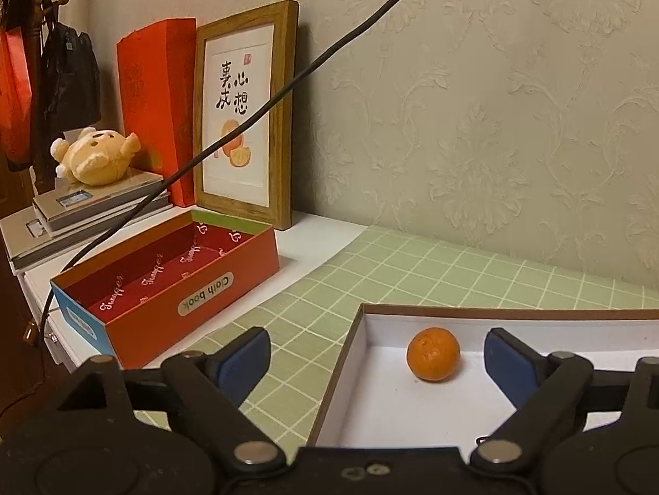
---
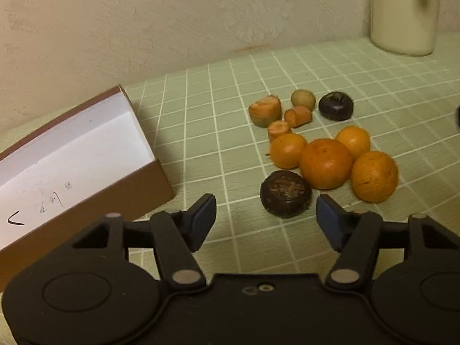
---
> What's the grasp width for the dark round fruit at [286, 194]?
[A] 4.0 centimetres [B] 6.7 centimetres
[A] 4.0 centimetres
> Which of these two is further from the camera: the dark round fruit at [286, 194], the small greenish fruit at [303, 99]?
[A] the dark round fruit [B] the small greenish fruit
[B] the small greenish fruit
